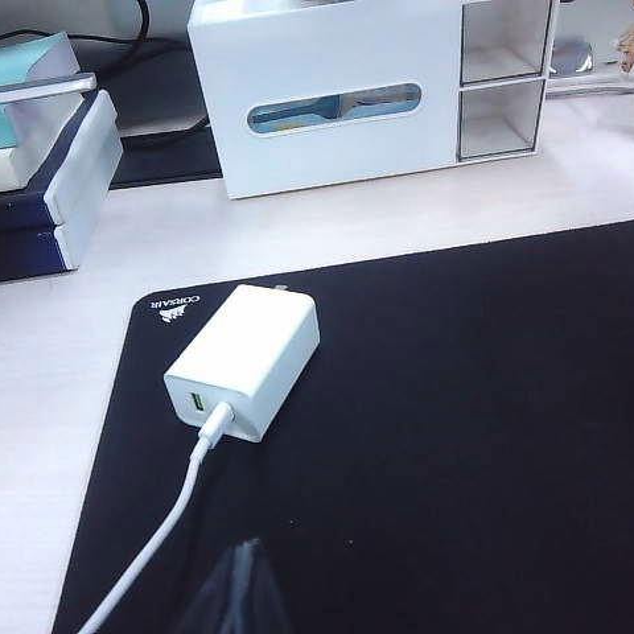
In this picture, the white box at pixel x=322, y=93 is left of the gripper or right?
right

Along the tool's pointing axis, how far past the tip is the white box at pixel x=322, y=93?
36.4 centimeters

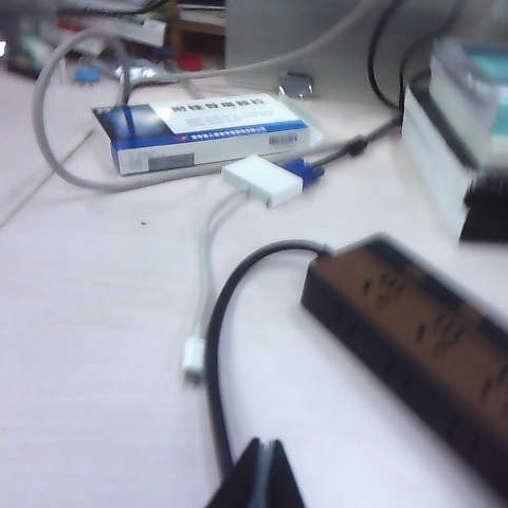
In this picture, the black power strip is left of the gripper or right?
right

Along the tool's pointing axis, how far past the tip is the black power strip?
12.5 centimeters

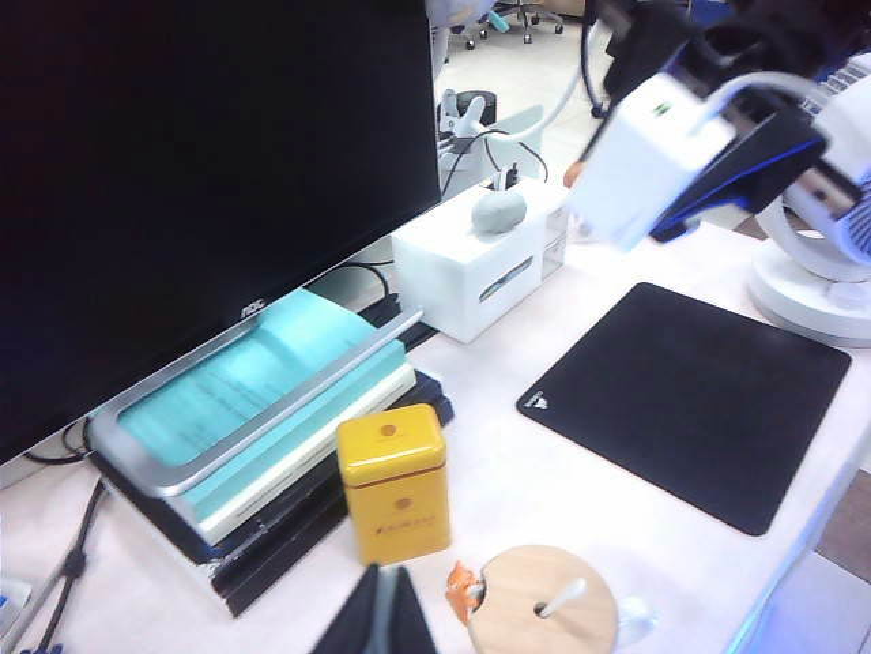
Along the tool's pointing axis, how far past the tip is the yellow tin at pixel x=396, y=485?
30.4 centimeters

